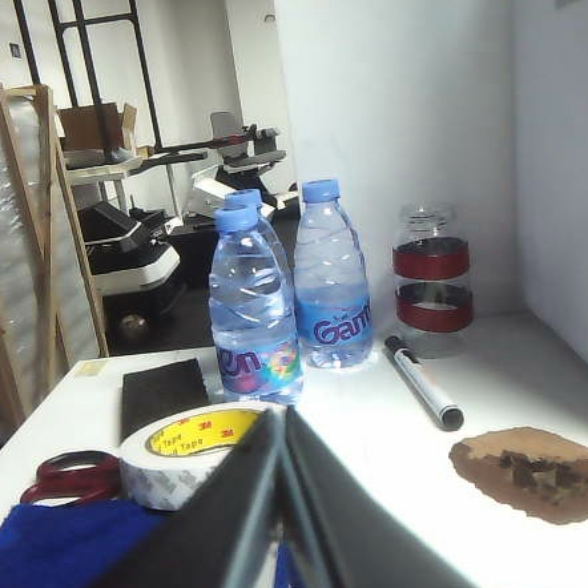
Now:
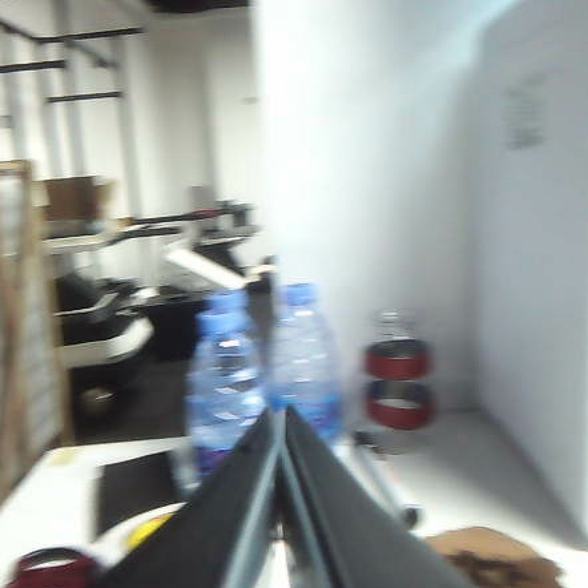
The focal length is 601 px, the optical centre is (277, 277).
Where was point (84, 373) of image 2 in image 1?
[118, 300]
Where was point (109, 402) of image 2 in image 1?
[144, 328]
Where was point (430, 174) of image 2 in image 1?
[469, 50]
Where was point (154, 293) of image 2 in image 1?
[183, 222]
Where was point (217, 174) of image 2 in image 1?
[239, 101]
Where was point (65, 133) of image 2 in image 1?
[79, 61]
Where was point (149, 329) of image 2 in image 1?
[179, 256]
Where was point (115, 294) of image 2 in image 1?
[143, 224]
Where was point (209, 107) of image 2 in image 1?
[229, 24]
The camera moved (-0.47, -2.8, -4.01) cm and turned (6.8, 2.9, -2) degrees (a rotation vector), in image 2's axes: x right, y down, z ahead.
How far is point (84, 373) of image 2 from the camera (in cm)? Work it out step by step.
Match in image 1: (118, 300)
Lens distortion: small
Corrected for the turn = (118, 300) rotated by (-6.8, -2.9, 2) degrees = (81, 367)
Shift in y = 367 − 373 = -6 px, too small to triangulate
Depth by eye ≈ 288.7 cm
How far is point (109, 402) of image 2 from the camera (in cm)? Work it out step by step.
Match in image 1: (144, 328)
Lens distortion: small
Corrected for the turn = (144, 328) rotated by (-6.8, -2.9, 2) degrees = (106, 397)
Shift in y = 397 − 402 = -5 px, too small to triangulate
Depth by eye ≈ 277.8 cm
